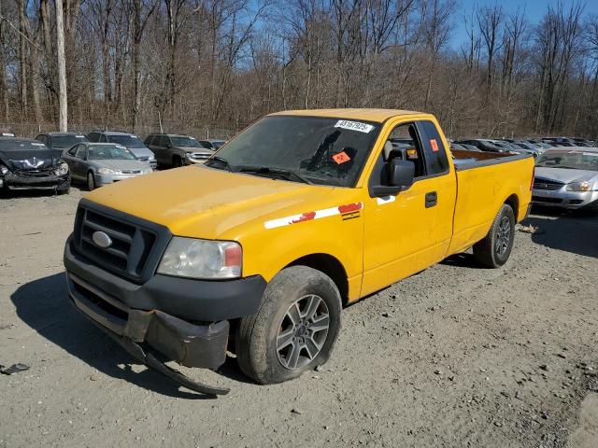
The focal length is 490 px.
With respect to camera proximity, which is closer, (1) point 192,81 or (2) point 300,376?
(2) point 300,376

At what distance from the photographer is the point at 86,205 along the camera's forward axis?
12.1ft

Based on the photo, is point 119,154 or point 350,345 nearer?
point 350,345

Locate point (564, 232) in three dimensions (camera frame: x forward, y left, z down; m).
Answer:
(9.52, -5.13, 0.17)

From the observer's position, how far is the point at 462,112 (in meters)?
50.8

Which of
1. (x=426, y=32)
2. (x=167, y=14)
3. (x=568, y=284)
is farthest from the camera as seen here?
(x=426, y=32)

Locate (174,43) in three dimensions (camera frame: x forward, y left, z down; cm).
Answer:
(3691, 933, -1352)

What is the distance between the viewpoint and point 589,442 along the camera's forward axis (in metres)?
3.02

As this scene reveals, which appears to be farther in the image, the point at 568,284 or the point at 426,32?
the point at 426,32

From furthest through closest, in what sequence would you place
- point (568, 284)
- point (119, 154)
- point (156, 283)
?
point (119, 154) > point (568, 284) > point (156, 283)

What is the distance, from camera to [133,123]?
3428cm

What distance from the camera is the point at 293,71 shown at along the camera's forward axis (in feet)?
135

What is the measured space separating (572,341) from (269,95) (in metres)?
39.4

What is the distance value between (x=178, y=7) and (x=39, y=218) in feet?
109

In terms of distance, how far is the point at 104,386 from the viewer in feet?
11.1

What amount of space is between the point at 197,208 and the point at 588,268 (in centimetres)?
606

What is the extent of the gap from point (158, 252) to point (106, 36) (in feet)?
134

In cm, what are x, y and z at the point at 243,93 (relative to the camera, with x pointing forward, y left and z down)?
(4134, 466, -1092)

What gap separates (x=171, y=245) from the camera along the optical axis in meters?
3.00

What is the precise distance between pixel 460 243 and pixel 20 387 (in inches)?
169

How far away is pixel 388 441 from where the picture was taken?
9.75 feet

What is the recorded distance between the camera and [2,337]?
3.99m

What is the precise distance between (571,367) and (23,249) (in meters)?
6.57
